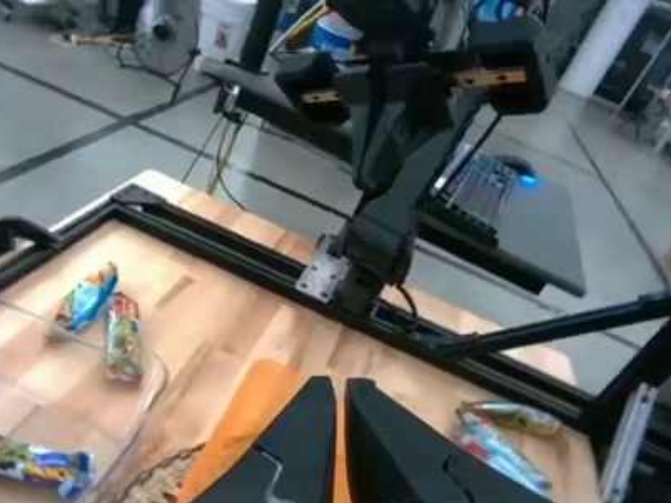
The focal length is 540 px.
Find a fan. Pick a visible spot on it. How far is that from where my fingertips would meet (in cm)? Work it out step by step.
Where the fingertips would meet: pixel (340, 401), depth ~ 11.0 cm
Fan: pixel (164, 55), depth ~ 363.4 cm
Forward = object depth - fingertip depth = 363.4 - 11.0 = 352.4 cm
Right of the fingertips ~ -85.6 cm
Down from the fingertips ~ -170.8 cm
Distance = sqrt(forward**2 + right**2 + down**2) = sqrt(352.4**2 + (-85.6)**2 + (-170.8)**2) = 400.9 cm
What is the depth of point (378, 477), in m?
0.077
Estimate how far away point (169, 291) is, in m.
0.681
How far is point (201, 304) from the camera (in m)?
0.679
